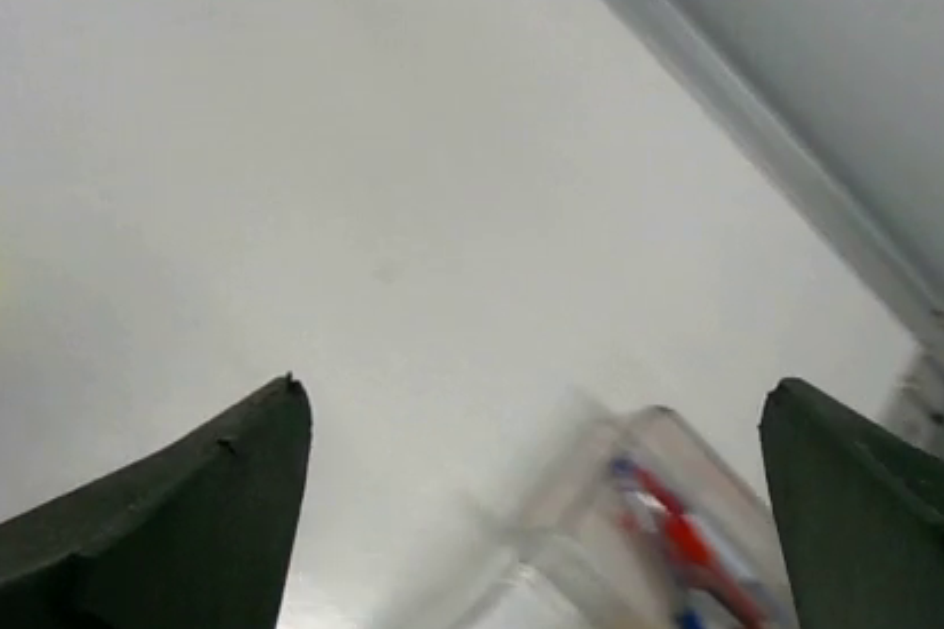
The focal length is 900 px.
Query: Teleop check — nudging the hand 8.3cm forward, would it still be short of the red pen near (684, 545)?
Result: Yep
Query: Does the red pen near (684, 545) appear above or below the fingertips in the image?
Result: Below
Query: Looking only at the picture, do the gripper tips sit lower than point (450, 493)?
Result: Nope
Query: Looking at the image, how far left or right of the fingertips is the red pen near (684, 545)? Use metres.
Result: Right by 0.069m
